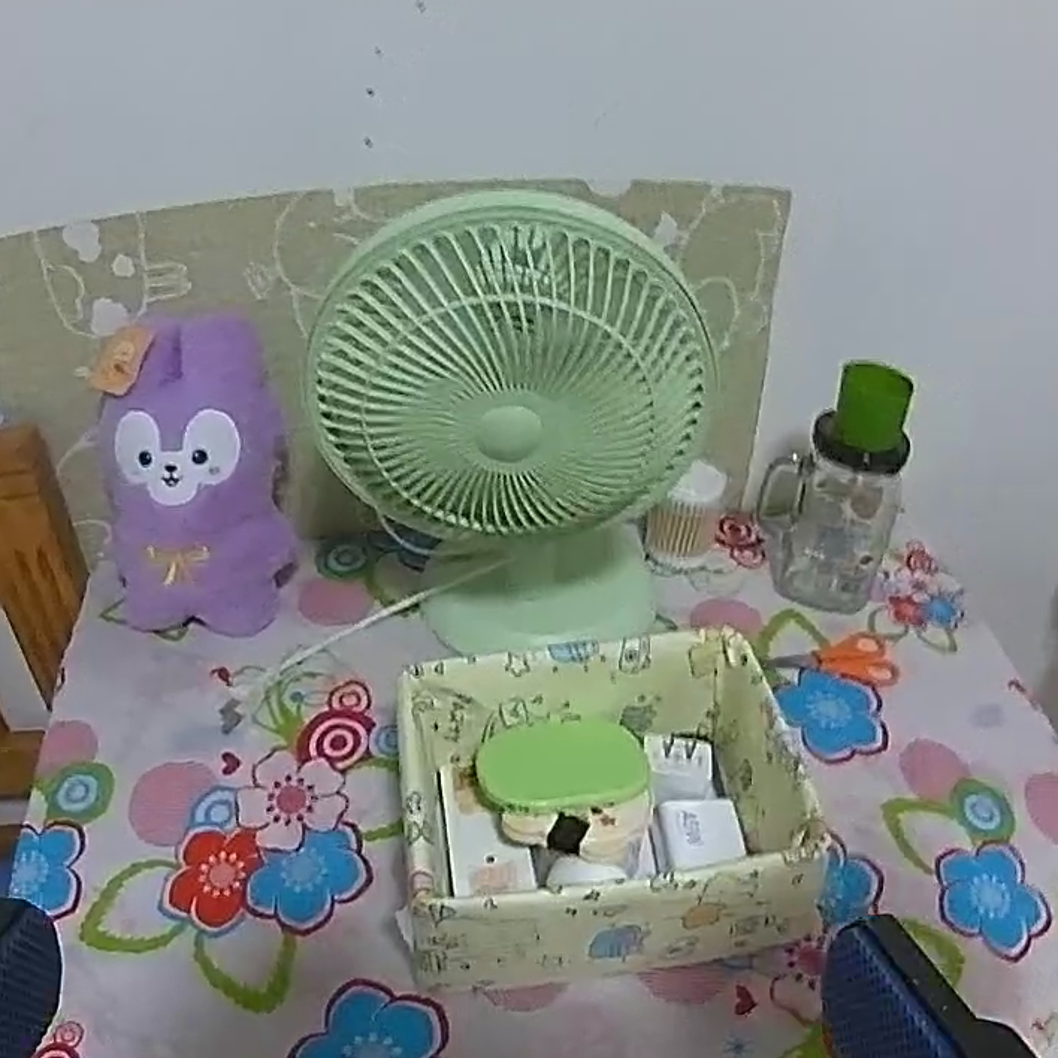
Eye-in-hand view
**Sharing only one half of the picture, left or right, which half would mostly leave out the purple plush? Format: JSON**
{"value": "right"}

**If the camera had to face the purple plush squarely, which way would it rotate, left or right? Format: JSON**
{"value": "left"}

